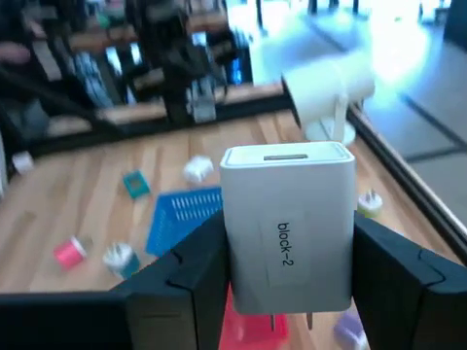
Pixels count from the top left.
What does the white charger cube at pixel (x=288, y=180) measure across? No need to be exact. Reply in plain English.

A gripper closing on the white charger cube at pixel (x=288, y=180) needs an opening of about 3cm.

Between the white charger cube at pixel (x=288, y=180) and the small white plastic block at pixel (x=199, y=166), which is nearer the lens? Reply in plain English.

Weighing the small white plastic block at pixel (x=199, y=166) against the white charger cube at pixel (x=288, y=180) for camera distance, the nearer is the white charger cube.

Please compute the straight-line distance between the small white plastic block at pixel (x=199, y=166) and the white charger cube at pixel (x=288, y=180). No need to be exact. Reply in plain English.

The white charger cube at pixel (x=288, y=180) lies at a distance from the small white plastic block at pixel (x=199, y=166) of about 51cm.

